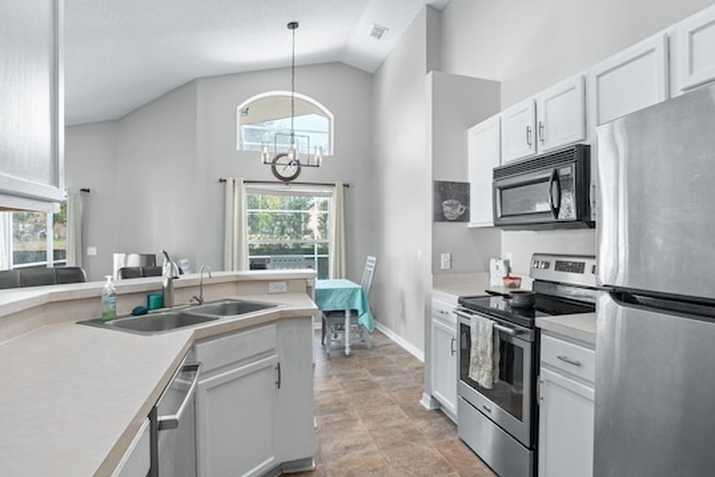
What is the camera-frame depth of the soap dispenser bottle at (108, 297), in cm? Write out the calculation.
Edges: (108, 275), (108, 320)
Physical span across the view: about 20.3 cm
Apparent span = 320 - 275 = 45 px
Focal length: about 430 px
Distance = focal length * physical span / apparent span = 430 * 20.3 / 45 = 194.0 cm
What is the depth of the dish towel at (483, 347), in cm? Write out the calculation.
Edges: (485, 317), (483, 387)
Physical span across the view: about 38.2 cm
Apparent span = sqrt((485 - 483)^2 + (387 - 317)^2) = 70 px
Distance = focal length * physical span / apparent span = 430 * 38.2 / 70 = 234.7 cm
